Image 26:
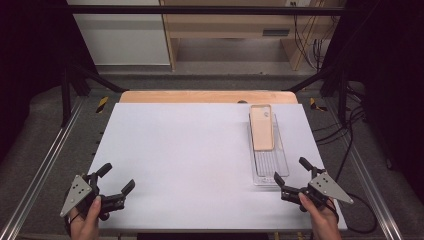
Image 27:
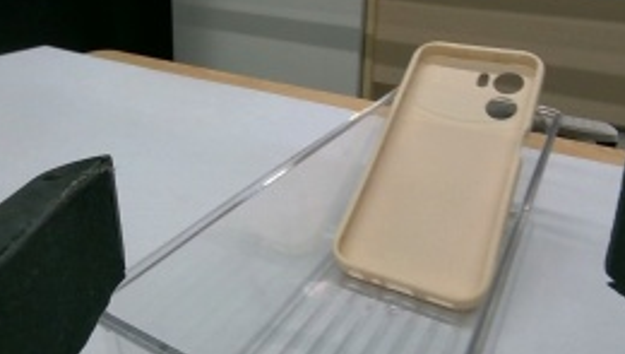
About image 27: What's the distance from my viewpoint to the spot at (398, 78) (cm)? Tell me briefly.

Its depth is about 159.2 cm.

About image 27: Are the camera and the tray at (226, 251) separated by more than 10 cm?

Yes.

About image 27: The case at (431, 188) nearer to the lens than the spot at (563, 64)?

Yes.

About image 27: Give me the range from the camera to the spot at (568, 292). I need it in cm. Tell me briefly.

Close to 26.4 cm.

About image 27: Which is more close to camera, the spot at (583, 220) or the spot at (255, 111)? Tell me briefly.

The spot at (583, 220), by the look of it.

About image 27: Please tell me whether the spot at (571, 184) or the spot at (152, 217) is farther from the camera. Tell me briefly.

The spot at (571, 184) is further away.

